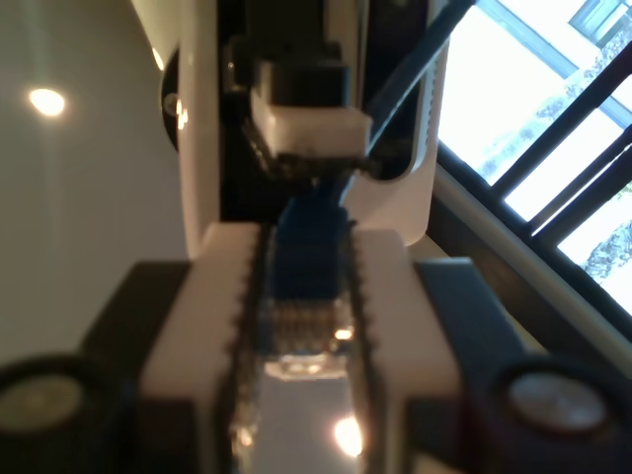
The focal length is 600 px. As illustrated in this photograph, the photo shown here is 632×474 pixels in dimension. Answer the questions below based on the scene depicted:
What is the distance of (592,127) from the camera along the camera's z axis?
2207 millimetres

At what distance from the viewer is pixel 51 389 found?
0.225 ft

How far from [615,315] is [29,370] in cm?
243.4

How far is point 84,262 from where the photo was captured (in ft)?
6.774

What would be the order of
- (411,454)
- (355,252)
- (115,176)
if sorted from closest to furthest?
(411,454)
(355,252)
(115,176)

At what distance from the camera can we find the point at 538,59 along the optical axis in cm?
228.4

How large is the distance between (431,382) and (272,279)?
4.0 centimetres

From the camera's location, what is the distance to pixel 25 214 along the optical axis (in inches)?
81.45

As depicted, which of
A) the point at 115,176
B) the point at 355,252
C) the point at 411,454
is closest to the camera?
the point at 411,454

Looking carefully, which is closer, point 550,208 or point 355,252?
point 355,252

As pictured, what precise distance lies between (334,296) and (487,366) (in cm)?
3.1

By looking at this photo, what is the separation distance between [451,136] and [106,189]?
1343mm

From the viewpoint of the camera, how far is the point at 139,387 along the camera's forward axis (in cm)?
7.0

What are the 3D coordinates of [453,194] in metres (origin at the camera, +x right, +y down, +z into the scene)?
(0.552, -0.184, 2.374)

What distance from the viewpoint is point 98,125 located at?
205.7 cm

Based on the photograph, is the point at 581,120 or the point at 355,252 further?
the point at 581,120

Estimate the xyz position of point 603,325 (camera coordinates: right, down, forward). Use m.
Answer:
(1.042, 0.304, 2.180)

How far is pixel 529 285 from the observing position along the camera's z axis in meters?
2.266

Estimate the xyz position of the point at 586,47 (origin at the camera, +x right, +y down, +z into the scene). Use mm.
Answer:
(999, -708, 2227)

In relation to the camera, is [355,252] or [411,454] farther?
[355,252]

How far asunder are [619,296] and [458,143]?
826 mm

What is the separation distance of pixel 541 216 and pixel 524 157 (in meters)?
0.233

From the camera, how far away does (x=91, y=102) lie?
2.055 m
